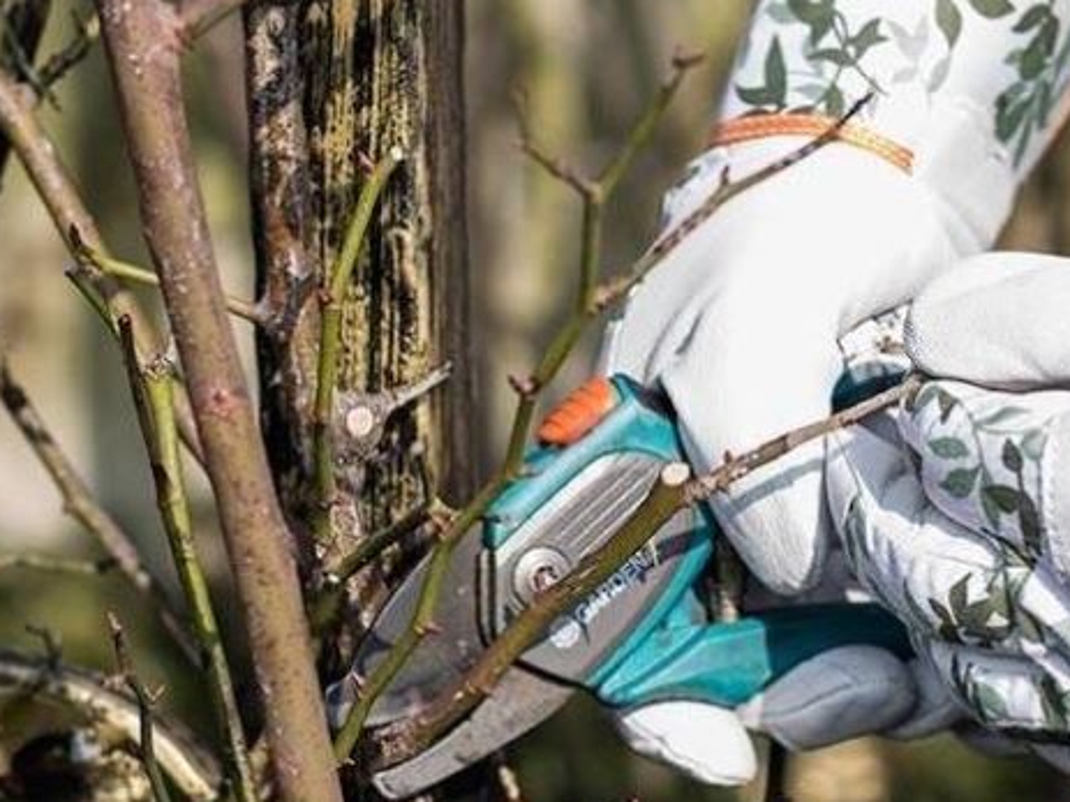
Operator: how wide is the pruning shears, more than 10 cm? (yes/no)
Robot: no
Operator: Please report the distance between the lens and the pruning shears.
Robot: 95.1 cm
